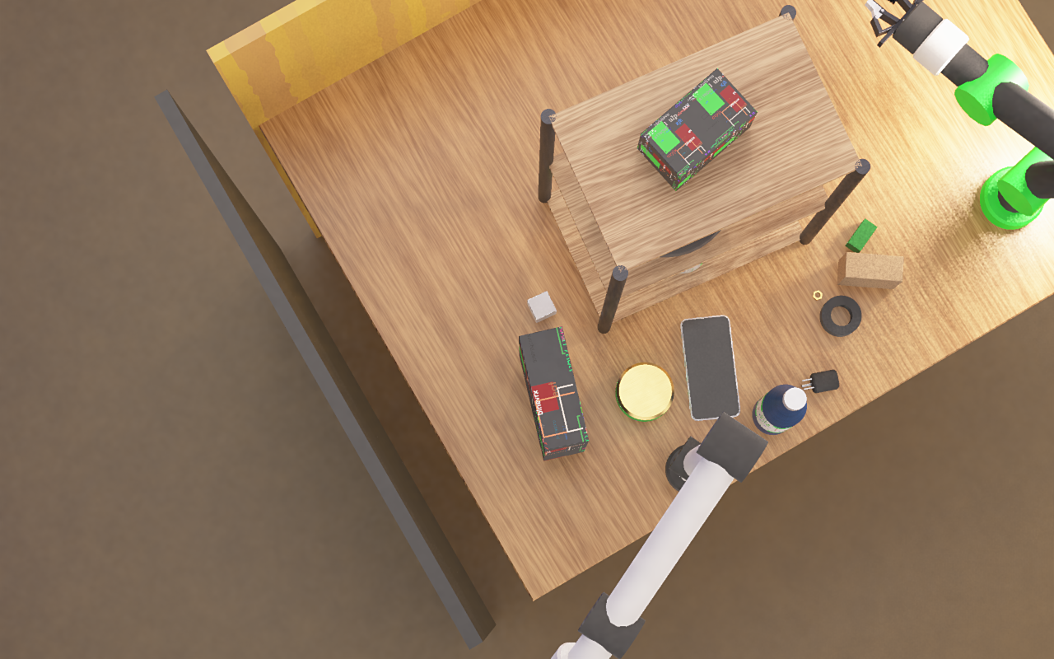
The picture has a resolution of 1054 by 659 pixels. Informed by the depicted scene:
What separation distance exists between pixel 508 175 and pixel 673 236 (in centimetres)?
54.6

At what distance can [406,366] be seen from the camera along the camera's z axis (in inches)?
106.57

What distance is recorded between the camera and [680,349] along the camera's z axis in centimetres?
271.1

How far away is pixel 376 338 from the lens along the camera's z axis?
11.780 ft

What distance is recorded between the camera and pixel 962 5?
2786 millimetres

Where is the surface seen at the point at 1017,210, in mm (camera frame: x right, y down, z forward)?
(708, -172, 2636)

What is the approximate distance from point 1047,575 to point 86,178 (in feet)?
6.683

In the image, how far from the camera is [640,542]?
3.535 metres

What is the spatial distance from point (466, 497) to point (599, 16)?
1131 mm

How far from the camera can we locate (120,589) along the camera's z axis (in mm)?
3521

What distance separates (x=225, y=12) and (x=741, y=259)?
1440 millimetres

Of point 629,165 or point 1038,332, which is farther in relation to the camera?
point 1038,332

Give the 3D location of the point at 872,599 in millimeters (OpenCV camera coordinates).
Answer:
(666, 520, 3521)

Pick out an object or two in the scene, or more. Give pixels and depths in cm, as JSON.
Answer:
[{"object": "bottle", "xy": [780, 409], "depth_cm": 252.2}]

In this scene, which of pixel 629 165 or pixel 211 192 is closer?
pixel 629 165

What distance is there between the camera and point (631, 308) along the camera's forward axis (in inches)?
106.72

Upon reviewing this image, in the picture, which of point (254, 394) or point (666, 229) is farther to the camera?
point (254, 394)

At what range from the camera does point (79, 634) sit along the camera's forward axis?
3.509m
